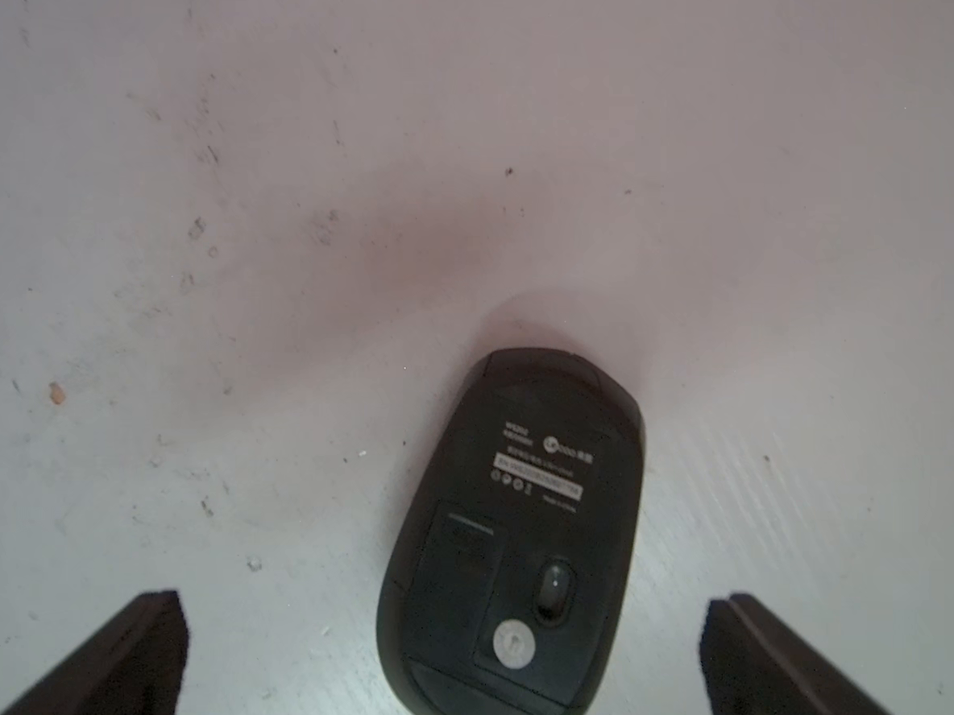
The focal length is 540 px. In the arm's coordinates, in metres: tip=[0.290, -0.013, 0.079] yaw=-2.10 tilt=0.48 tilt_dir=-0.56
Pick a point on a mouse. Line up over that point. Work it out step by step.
Mouse: pixel (511, 555)
Spot straight below the gripper: (455, 533)
Gap right in the image ≈ 0.014 m
Gap up in the image ≈ -0.004 m
Image right, in the arm's axes = (cos(yaw), sin(yaw)) = (cos(-2.10), sin(-2.10)) = (-0.505, -0.863)
Image up, in the arm's axes = (-sin(yaw), cos(yaw)) = (0.863, -0.505)
Move = gap right × image right + gap up × image up = 0.014 × (-0.505, -0.863) + (-0.004) × (0.863, -0.505) = (-0.011, -0.010) m
Target = tip + move = (0.290, -0.013) + (-0.011, -0.010) = (0.279, -0.023) m
Length of the move = √((-0.011)² + (-0.010)²) = 0.015 m
Lined up before the move (within 0.02 m)? 0.015 < 0.02, so yes
